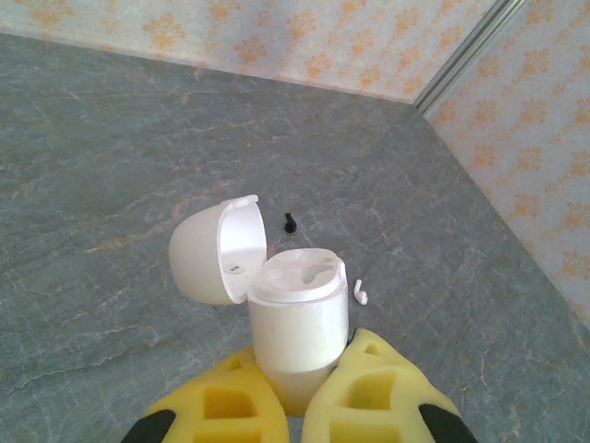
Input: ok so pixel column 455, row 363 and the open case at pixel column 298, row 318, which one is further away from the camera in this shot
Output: Pixel column 455, row 363
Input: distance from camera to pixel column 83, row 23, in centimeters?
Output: 48.2 centimeters
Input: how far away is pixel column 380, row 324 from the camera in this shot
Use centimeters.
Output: 43.9 centimeters
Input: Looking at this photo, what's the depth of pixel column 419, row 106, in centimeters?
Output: 91.1 centimeters
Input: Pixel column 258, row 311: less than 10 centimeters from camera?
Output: Yes
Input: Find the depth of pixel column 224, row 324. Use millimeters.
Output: 351 millimeters
